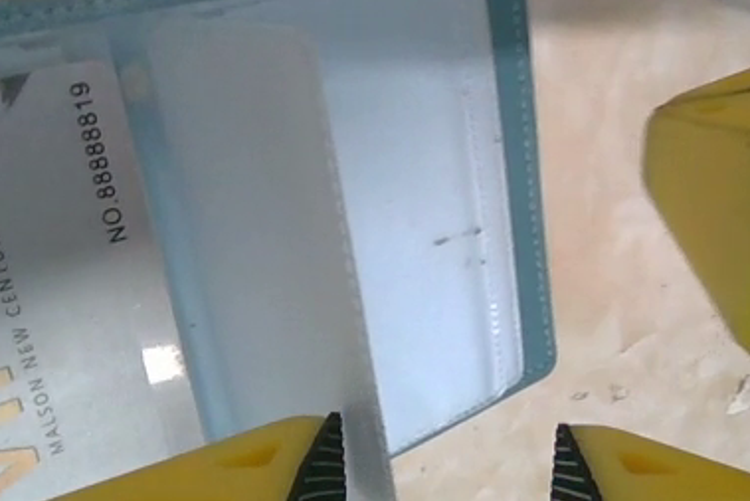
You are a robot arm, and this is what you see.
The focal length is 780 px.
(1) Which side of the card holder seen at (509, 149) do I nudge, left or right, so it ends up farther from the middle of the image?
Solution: Left.
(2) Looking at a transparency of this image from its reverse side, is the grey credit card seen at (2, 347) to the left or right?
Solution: Right.
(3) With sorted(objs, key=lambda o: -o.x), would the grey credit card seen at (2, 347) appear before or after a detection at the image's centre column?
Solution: After.
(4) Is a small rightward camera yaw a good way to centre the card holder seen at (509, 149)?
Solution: Yes.
